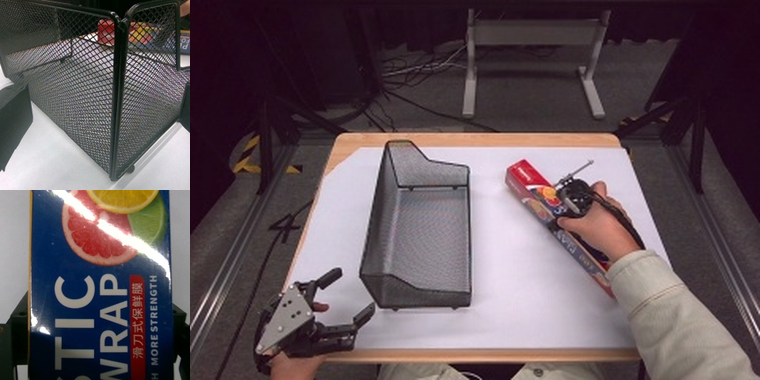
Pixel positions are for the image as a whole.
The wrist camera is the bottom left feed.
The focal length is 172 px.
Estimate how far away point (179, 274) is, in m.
0.13
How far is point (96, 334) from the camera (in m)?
0.06
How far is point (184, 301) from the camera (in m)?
0.13
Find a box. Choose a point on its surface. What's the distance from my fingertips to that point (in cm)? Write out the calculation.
Where the fingertips would meet: pixel (87, 298), depth: about 11.2 cm
Box: pixel (100, 269), depth: about 5.7 cm
Forward = object depth - fingertip depth = 5.7 - 11.2 = -5.5 cm
Right of the fingertips: about 0.0 cm
Down from the fingertips: about -1.3 cm
Distance = sqrt(forward^2 + right^2 + down^2) = sqrt((-5.5)^2 + 0.0^2 + (-1.3)^2) = 5.7 cm
